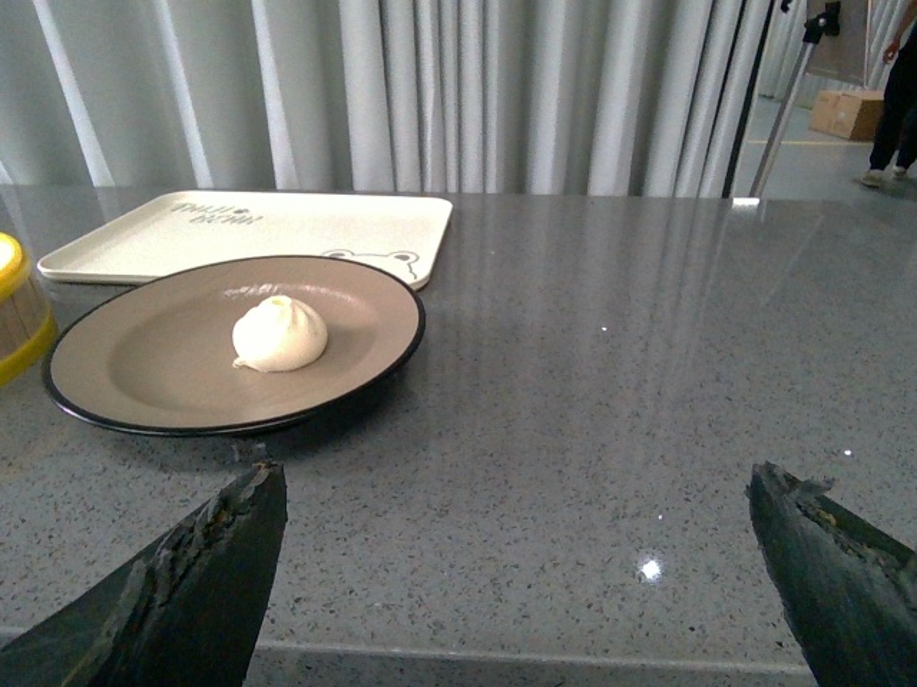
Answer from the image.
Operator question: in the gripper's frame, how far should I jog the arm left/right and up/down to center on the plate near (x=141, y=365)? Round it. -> Left 21 cm / down 12 cm.
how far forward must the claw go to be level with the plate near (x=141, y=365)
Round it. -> 22 cm.
